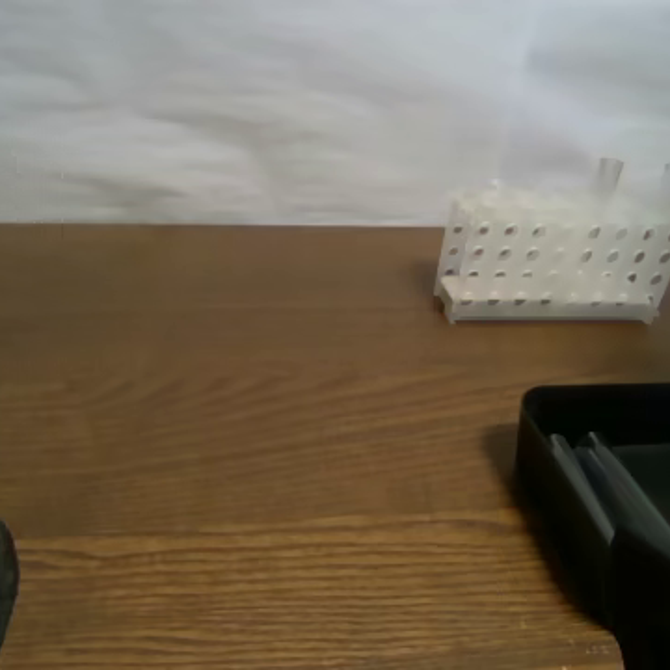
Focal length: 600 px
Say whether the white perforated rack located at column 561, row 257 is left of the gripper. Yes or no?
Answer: no
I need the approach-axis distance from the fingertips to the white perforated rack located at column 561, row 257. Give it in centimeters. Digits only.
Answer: 37.5
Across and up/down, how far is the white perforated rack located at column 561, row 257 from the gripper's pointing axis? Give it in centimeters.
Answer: right by 18.4 / down by 7.6
